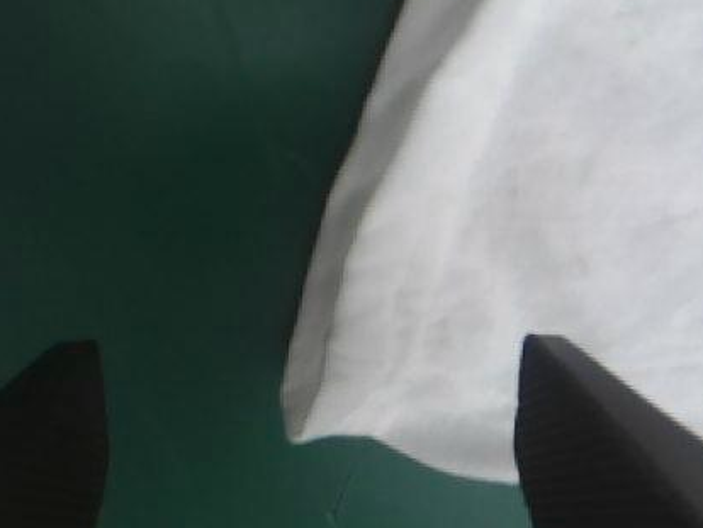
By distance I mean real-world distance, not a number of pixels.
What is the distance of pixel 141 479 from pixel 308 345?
1.84 inches

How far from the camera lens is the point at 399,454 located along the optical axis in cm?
17.1

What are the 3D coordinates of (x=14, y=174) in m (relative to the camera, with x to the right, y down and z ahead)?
(-0.062, -0.016, 0.149)

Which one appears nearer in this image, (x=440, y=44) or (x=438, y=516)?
(x=440, y=44)

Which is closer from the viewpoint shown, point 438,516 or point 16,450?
point 16,450

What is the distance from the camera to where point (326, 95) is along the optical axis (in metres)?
0.143

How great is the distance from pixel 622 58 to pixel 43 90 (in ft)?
0.323

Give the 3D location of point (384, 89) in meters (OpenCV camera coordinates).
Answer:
(0.006, -0.030, 0.141)

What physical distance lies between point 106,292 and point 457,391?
68 millimetres

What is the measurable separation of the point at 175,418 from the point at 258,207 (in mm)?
48

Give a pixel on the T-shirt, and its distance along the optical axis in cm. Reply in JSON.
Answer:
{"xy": [601, 150], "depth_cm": 14.4}

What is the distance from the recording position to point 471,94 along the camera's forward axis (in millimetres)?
139

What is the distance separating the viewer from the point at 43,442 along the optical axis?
0.319ft

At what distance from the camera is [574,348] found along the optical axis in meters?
0.117

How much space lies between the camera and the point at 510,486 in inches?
6.82

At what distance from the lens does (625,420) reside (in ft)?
0.319

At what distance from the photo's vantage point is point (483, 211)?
145 mm

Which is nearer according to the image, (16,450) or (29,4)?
(16,450)
